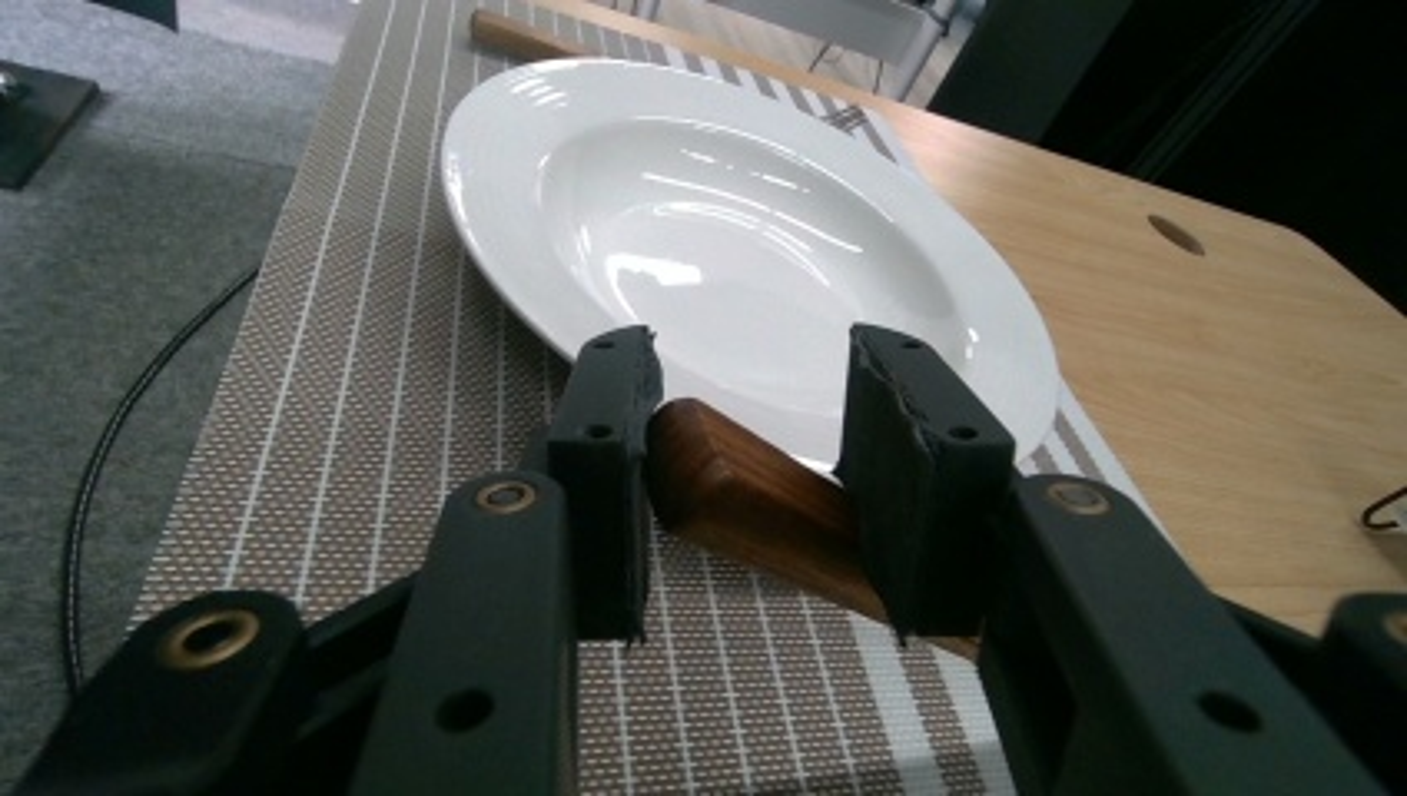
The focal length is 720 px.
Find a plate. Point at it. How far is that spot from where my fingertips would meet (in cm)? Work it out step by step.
Where the fingertips would meet: at (768, 411), depth ~ 11.2 cm
Plate: at (665, 207), depth ~ 27.6 cm
Forward = object depth - fingertip depth = 27.6 - 11.2 = 16.4 cm
Right of the fingertips ~ -2.5 cm
Down from the fingertips ~ -7.5 cm
Distance = sqrt(forward**2 + right**2 + down**2) = sqrt(16.4**2 + (-2.5)**2 + (-7.5)**2) = 18.2 cm
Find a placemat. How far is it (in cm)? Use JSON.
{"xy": [393, 383], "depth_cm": 18.4}
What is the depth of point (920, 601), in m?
0.083
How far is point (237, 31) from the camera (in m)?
1.529
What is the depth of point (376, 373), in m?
0.184
